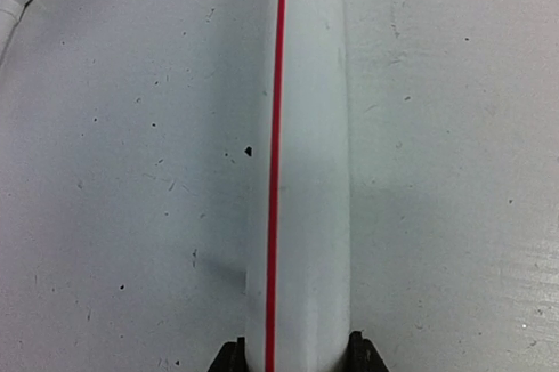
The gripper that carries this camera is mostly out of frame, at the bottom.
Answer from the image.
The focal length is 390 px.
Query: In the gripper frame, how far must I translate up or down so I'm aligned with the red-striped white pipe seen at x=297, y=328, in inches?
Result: up: 0.6 in
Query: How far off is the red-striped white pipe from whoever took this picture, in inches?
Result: 3.3 in
